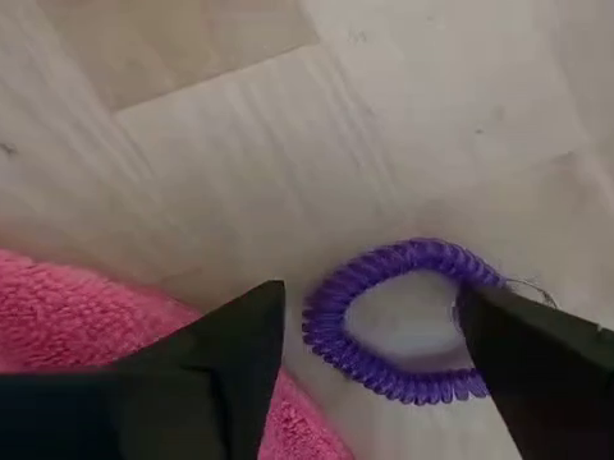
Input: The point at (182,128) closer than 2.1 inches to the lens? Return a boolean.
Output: False
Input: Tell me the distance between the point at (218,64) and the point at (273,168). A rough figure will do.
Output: 1 inch
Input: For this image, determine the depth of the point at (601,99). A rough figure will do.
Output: 4 inches
